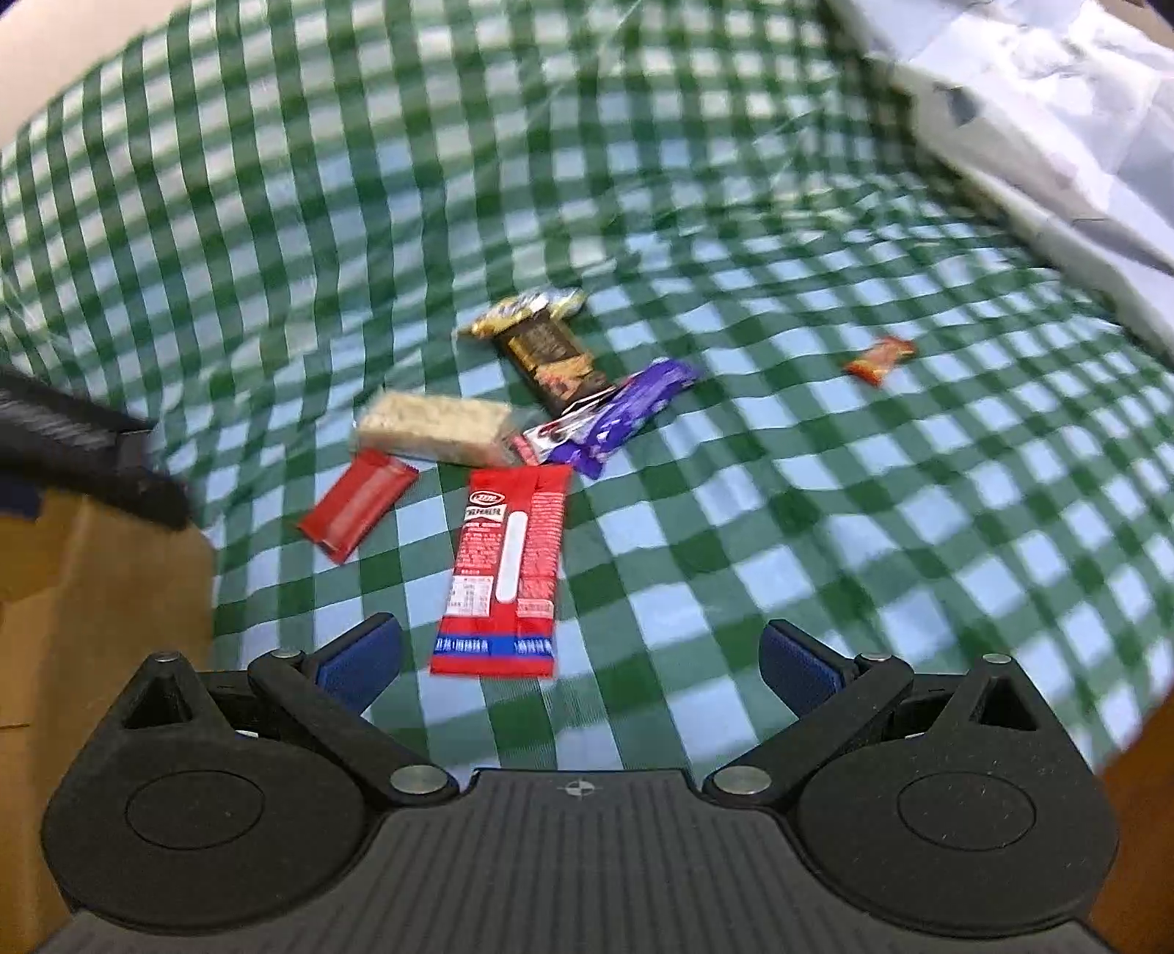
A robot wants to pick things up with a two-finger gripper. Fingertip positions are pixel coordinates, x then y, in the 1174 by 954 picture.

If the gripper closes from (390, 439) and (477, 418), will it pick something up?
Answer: No

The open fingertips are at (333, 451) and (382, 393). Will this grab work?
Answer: No

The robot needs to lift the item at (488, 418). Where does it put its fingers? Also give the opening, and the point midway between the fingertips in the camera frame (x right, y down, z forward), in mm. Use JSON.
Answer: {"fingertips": [[415, 474], [445, 390]], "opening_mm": 79, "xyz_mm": [-100, -41, 356]}

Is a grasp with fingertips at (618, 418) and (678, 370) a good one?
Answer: No

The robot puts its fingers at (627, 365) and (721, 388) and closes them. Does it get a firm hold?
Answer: Yes

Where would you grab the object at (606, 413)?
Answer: [[615, 376], [687, 412]]

